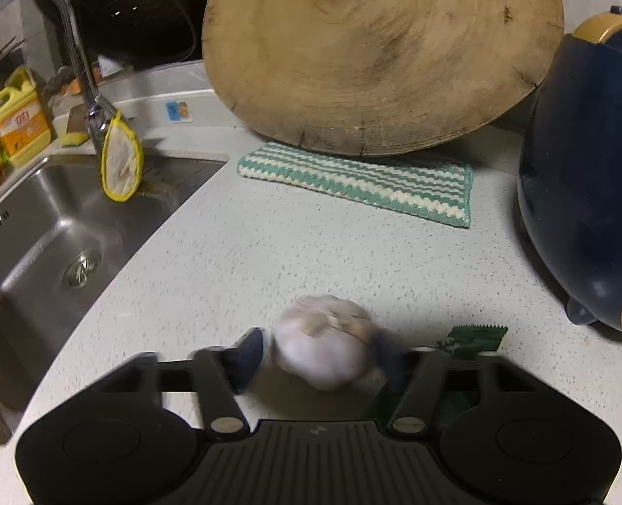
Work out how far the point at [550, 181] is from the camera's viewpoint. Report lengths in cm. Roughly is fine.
About 15 cm.
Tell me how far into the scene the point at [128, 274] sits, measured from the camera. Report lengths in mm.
Around 227 mm.
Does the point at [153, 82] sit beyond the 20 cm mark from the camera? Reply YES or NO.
YES
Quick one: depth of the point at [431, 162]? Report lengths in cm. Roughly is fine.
The depth is 30 cm.
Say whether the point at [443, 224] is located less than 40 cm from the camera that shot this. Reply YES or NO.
YES
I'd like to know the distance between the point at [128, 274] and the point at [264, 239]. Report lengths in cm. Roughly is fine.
Roughly 12 cm.
